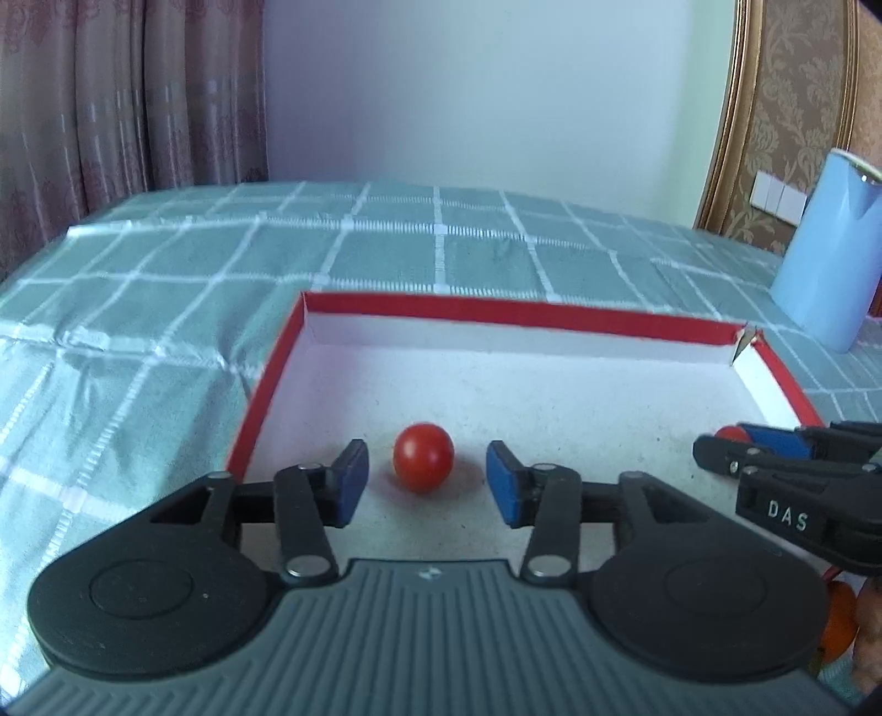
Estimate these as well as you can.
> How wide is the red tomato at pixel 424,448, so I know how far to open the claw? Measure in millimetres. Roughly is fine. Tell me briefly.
That'd be about 26 mm.
